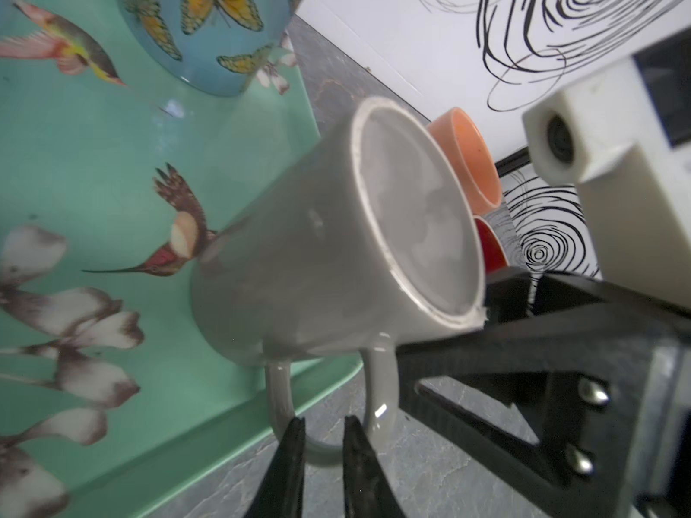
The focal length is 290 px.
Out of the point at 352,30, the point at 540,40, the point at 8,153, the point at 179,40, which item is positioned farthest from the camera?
the point at 540,40

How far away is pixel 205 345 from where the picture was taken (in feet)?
0.464

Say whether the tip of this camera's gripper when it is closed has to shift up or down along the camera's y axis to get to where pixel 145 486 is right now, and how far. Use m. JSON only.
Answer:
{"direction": "down", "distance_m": 0.029}

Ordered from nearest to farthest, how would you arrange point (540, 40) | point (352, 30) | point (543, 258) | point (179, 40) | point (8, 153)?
point (8, 153), point (179, 40), point (352, 30), point (540, 40), point (543, 258)

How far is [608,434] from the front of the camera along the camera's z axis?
0.090 meters

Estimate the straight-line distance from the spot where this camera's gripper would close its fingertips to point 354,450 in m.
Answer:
0.022

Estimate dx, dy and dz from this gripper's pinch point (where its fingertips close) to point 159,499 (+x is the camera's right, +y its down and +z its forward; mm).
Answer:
(-61, 31, 7)

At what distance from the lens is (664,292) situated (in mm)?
109

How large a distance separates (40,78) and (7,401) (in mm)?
128

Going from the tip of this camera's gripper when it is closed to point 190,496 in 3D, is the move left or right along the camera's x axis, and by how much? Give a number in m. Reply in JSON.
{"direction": "left", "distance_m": 0.062}

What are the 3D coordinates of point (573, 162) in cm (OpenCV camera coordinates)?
(7.9, -3.1, 10.8)

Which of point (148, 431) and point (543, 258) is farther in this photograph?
point (543, 258)

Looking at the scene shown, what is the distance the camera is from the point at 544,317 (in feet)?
0.334

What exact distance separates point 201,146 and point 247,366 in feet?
0.410

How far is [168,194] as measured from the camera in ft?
0.488

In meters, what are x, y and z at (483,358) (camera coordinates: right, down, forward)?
(0.045, 0.031, 0.099)

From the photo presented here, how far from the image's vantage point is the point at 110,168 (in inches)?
5.21

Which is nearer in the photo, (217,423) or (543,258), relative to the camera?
(217,423)

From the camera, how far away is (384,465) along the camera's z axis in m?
0.207

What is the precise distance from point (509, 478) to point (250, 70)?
234 mm

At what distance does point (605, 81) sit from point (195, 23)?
180 millimetres

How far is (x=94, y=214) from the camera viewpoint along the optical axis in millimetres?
122

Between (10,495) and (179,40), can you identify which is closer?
(10,495)

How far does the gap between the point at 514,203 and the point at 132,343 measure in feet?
2.674

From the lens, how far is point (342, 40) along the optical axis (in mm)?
381

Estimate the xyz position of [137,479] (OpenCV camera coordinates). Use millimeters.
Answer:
(-82, 81, 106)
